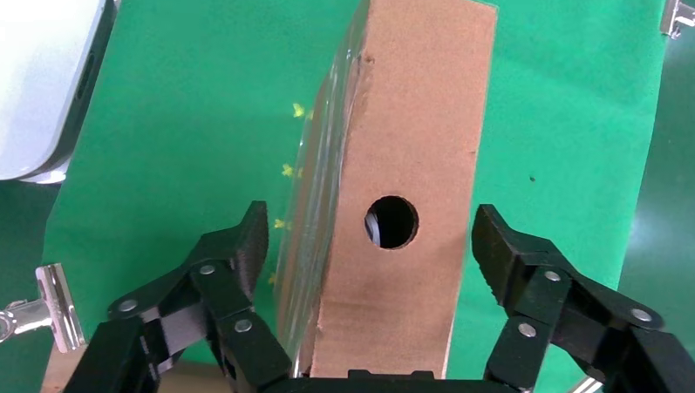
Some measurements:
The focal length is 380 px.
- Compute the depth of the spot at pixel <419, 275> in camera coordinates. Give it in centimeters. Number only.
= 13.1
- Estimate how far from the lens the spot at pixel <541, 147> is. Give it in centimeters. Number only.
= 43.4
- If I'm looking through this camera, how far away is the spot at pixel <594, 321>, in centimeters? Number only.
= 9.9
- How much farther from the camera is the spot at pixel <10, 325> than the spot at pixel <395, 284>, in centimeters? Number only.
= 19.2
